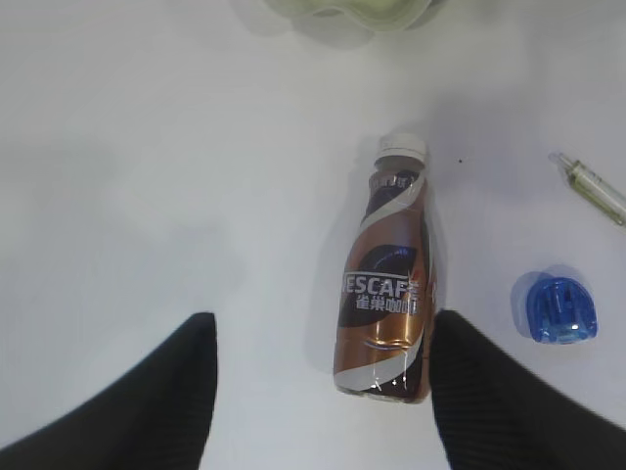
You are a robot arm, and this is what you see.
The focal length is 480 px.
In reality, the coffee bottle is 5.2 cm wide.
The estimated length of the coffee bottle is 16.1 cm.
